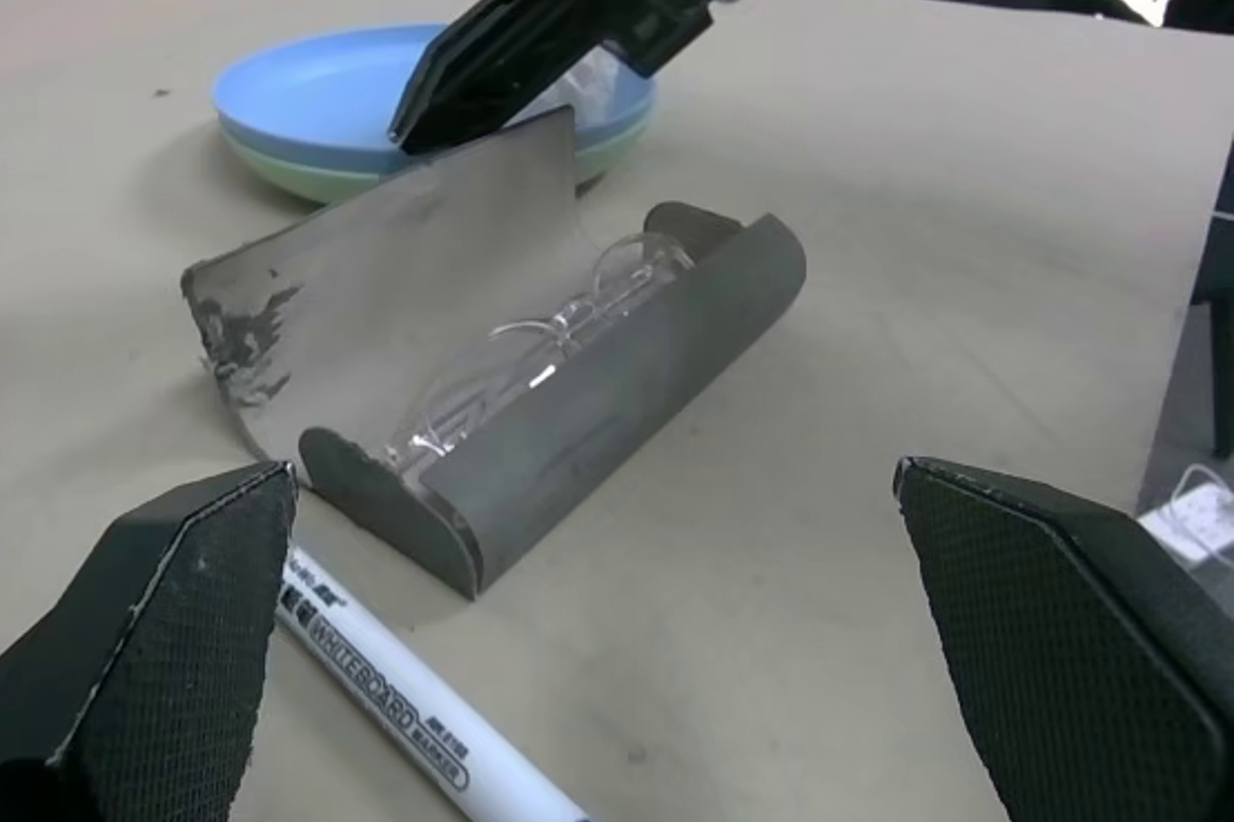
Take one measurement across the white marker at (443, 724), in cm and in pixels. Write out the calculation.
True size ≈ 1.2 cm
Endpoints: (411, 757), (464, 703)
Size in the image = √((464 - 411)² + (757 - 703)²) = 76 px
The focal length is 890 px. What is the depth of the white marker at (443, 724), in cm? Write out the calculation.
Distance = focal length · true size / size in the image = 890 · 1.2 / 76 = 14.1 cm
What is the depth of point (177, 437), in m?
0.23
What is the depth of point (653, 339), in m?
0.21
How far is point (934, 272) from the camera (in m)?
0.29
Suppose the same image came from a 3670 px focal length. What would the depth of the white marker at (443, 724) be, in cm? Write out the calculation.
Distance = focal length · true size / size in the image = 3670 · 1.2 / 76 = 57.9 cm
